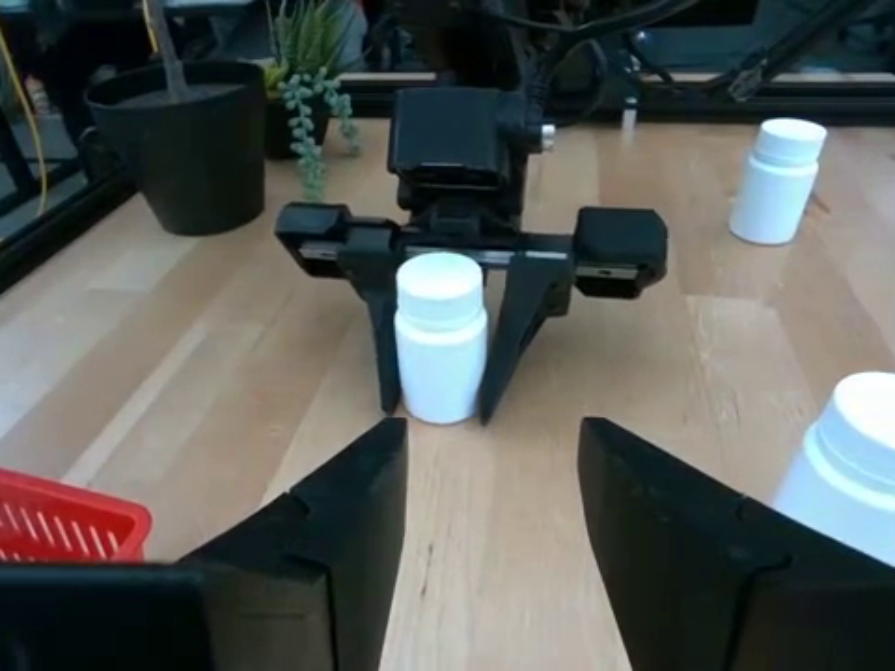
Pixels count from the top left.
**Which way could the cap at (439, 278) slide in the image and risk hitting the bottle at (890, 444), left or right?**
right

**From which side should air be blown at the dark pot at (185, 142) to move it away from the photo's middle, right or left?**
right

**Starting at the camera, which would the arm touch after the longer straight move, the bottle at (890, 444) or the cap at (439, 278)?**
the cap

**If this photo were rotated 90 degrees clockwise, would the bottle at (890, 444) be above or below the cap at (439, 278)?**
below

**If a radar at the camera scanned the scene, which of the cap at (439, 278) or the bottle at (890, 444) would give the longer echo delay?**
the cap

